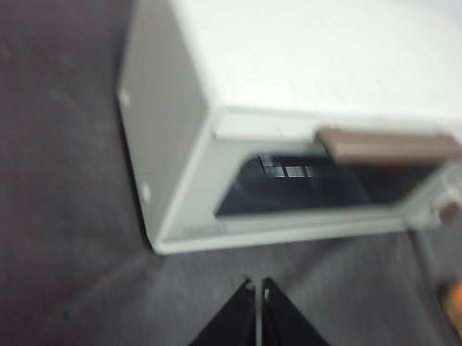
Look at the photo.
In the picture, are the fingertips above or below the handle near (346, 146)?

below

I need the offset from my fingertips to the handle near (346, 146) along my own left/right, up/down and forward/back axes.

right by 5.8 centimetres / up by 0.2 centimetres / forward by 15.6 centimetres

